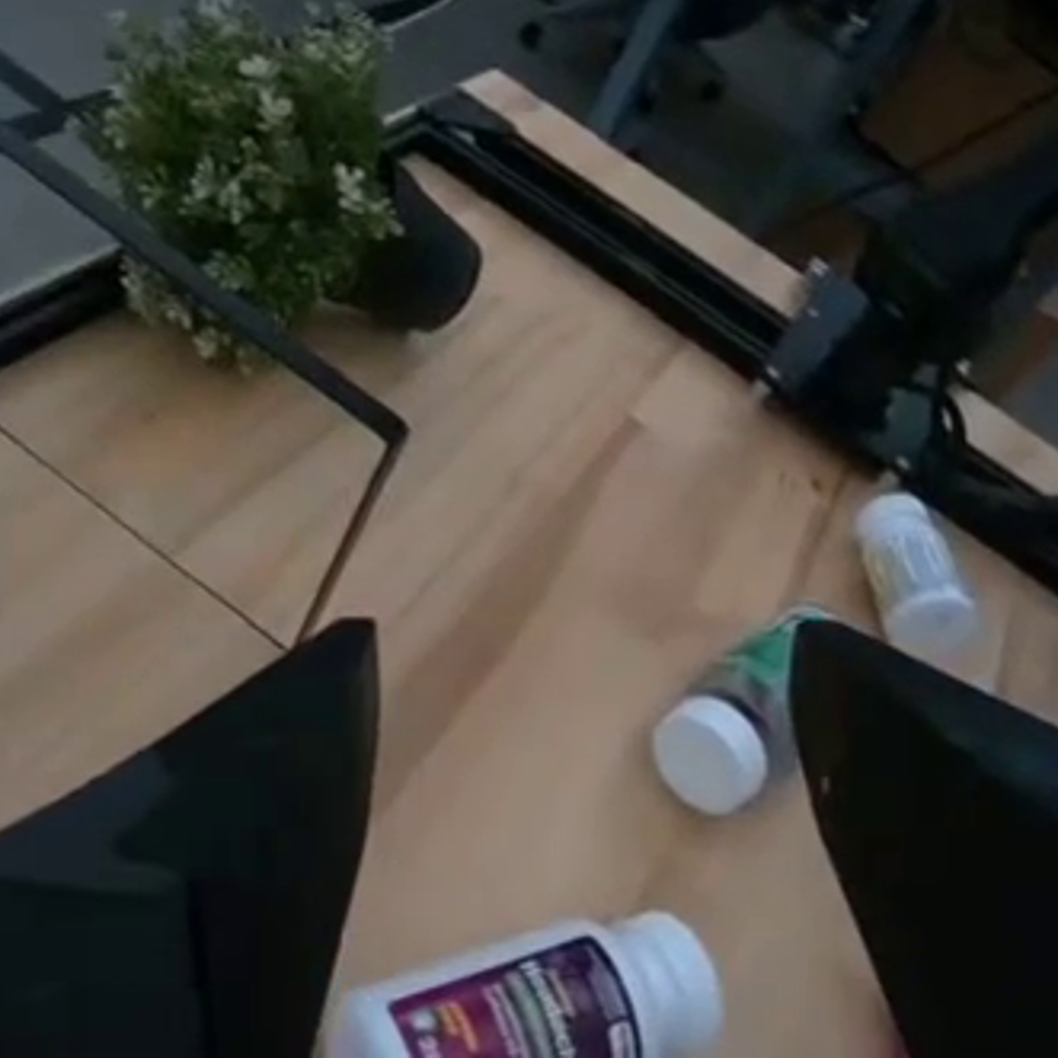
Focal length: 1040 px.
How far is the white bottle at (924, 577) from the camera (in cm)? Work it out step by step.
True span ~ 5.0 cm
Endpoints: (876, 600), (957, 562)
Span in the image = sqrt((957 - 876)**2 + (600 - 562)**2) = 89 px
Distance from the camera = focal length * true span / span in the image = 1040 * 5.0 / 89 = 58.4 cm
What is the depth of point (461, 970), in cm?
33.8
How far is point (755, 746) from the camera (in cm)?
45.3
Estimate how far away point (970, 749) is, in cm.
7.5
